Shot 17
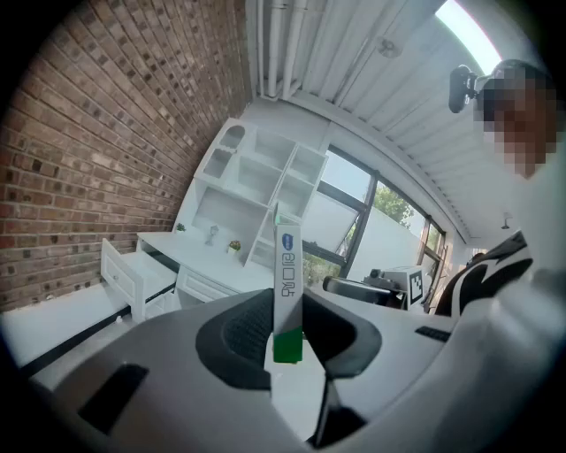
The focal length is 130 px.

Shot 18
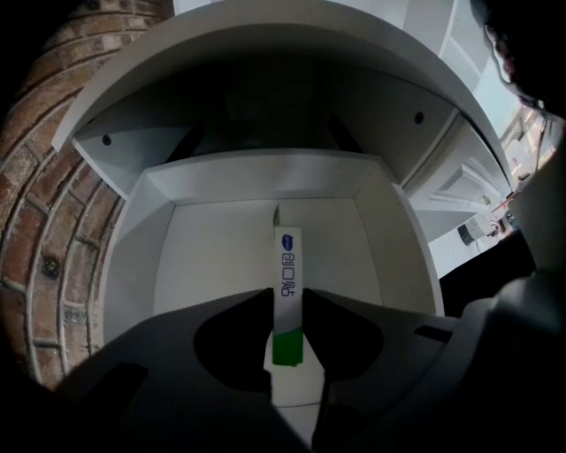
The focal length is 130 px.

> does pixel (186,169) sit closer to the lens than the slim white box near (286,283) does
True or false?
false
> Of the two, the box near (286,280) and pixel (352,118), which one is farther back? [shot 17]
pixel (352,118)
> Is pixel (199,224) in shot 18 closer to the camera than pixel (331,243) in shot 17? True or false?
true
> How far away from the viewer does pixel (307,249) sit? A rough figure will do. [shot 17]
~174 cm
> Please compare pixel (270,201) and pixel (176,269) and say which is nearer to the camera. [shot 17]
pixel (176,269)
